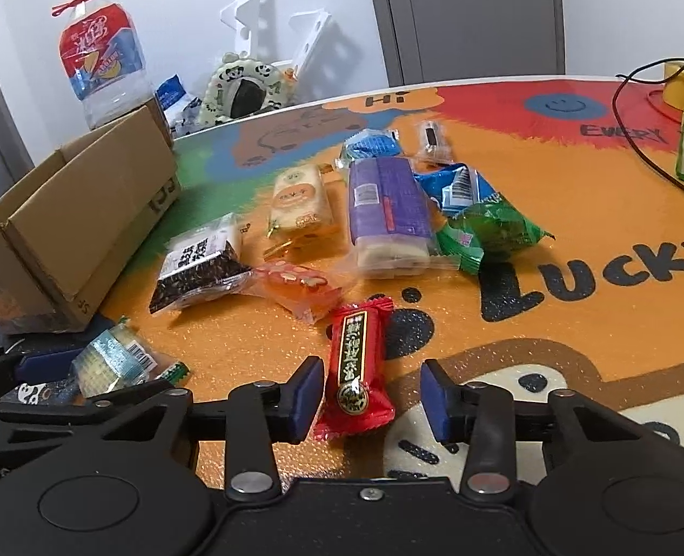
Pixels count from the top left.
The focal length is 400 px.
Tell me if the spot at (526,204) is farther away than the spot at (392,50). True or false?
false
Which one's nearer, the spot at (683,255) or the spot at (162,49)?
the spot at (683,255)
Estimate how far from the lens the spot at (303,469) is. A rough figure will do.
about 15 centimetres
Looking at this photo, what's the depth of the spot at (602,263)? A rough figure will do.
about 19 centimetres
